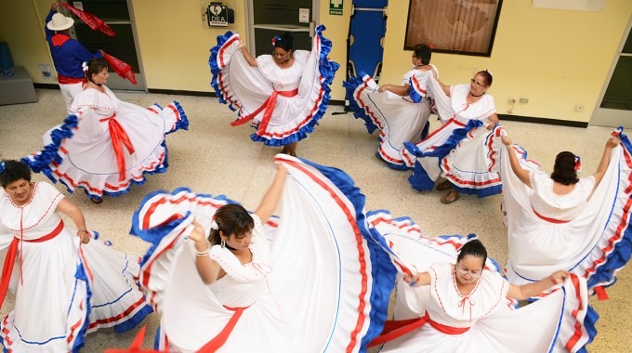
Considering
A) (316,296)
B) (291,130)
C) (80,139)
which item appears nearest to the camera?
(316,296)

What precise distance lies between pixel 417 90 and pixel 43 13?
191 inches

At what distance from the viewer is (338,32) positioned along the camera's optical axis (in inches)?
225

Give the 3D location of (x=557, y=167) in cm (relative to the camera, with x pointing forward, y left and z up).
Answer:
(290, -148, 5)

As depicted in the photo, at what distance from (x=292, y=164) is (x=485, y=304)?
43.6 inches

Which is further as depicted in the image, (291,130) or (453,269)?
(291,130)

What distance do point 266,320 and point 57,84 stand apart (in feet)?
18.8

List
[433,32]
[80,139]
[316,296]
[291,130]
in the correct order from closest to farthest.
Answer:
[316,296] < [80,139] < [291,130] < [433,32]

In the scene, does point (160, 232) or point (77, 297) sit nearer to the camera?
point (160, 232)

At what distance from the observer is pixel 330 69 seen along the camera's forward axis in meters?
4.23

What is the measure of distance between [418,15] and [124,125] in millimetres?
3507

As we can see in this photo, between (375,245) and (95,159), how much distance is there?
2.64 metres

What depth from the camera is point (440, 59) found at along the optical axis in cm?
564

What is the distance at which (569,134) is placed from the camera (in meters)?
5.68

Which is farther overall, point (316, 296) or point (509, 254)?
point (509, 254)

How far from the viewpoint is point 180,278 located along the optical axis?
1.85 metres

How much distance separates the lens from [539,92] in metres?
5.69

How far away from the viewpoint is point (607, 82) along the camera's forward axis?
18.2ft

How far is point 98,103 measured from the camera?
3.69 meters

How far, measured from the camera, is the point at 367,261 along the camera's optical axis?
217 centimetres

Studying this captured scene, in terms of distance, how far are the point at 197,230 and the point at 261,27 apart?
14.9ft

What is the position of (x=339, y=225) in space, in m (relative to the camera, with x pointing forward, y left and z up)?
(2.20, -0.11, -0.23)

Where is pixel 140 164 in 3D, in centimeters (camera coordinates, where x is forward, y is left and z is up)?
(397, 147, 10)
